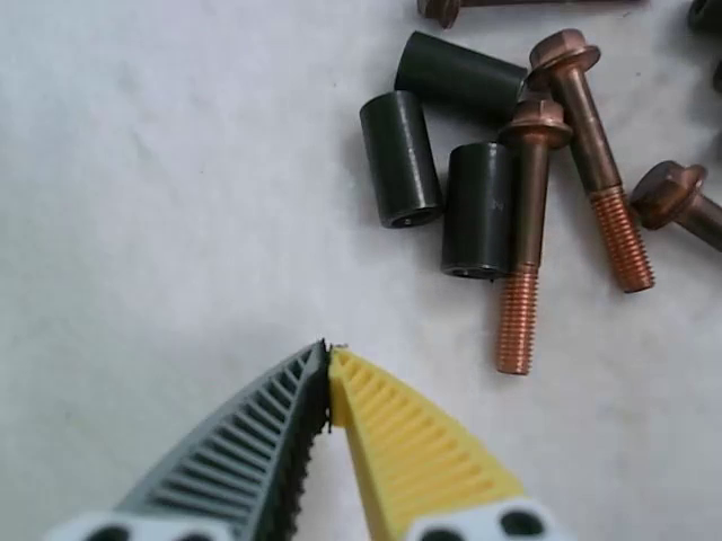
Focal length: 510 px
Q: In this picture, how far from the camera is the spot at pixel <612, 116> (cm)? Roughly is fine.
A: I'd say 16 centimeters.
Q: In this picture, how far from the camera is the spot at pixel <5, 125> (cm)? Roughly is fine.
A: I'd say 18 centimeters.
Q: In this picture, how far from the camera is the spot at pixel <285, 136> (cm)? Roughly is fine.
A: I'd say 17 centimeters.
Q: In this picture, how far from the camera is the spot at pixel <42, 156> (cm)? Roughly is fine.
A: I'd say 17 centimeters.
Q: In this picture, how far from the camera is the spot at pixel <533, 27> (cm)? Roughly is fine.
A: I'd say 16 centimeters.
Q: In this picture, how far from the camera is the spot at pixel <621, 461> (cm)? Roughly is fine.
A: I'd say 14 centimeters.
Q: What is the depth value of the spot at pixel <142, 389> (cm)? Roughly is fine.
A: Close to 16 centimeters.
